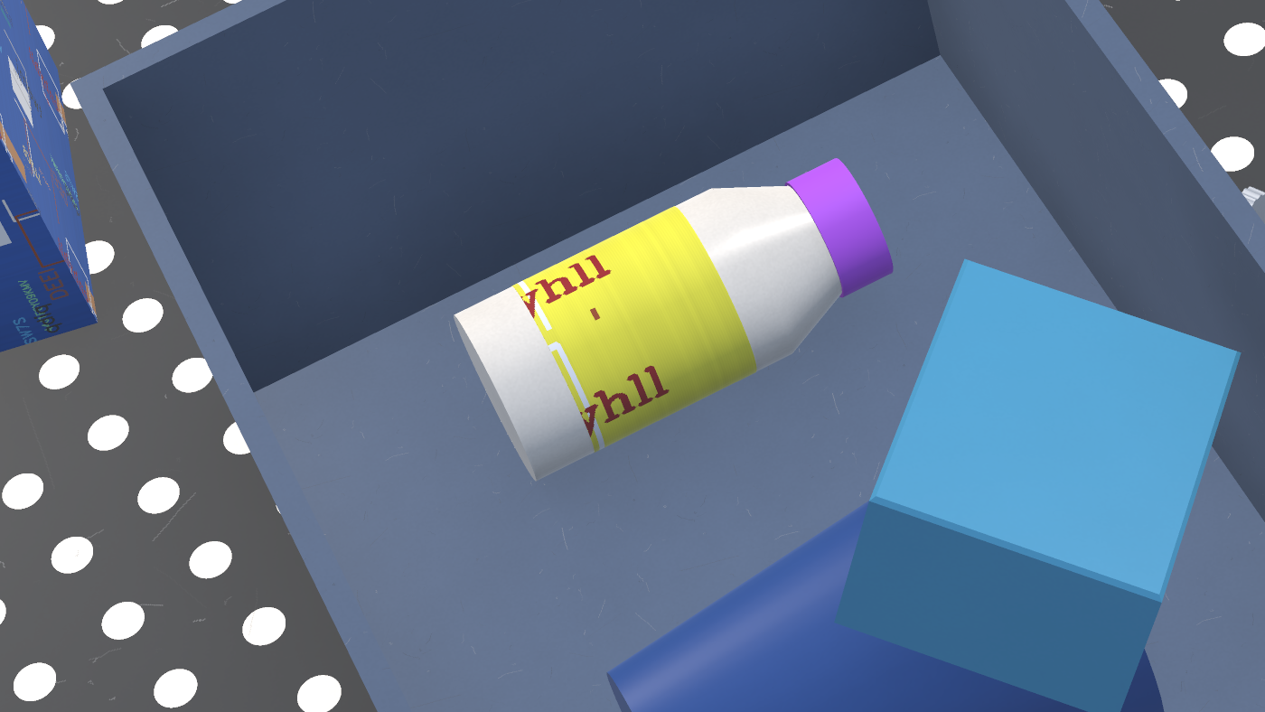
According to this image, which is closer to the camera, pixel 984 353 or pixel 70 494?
pixel 984 353

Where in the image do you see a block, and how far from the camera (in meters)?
[1037, 489], 0.788 meters

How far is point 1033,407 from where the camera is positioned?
80.2cm

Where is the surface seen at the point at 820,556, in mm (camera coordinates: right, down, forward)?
(39, 42, 856)

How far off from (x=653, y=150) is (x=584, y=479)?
0.087 metres

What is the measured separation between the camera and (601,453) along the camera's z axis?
3.171ft

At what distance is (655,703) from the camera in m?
0.846

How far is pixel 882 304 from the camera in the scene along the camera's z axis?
3.197 feet

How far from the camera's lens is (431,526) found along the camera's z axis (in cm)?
96.4

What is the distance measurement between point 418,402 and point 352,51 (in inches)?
3.86

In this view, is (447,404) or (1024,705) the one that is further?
(447,404)

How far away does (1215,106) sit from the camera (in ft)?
3.254

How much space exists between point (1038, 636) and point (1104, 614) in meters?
0.016

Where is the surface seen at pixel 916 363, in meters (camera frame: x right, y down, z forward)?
(0.066, 0.002, 0.962)

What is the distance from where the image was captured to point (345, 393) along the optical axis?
993 mm

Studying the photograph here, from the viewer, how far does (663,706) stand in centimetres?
84.5

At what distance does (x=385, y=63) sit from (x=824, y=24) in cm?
11.6

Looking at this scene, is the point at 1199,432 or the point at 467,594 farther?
the point at 467,594
